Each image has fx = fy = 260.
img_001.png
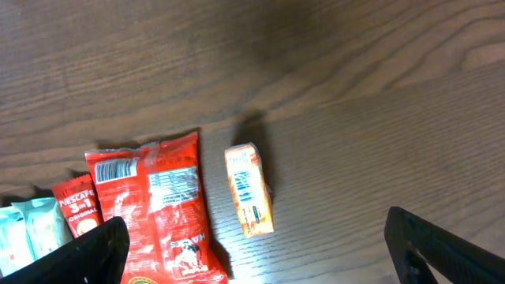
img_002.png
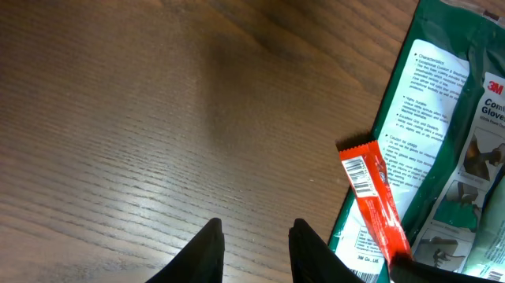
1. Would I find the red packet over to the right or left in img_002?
Right.
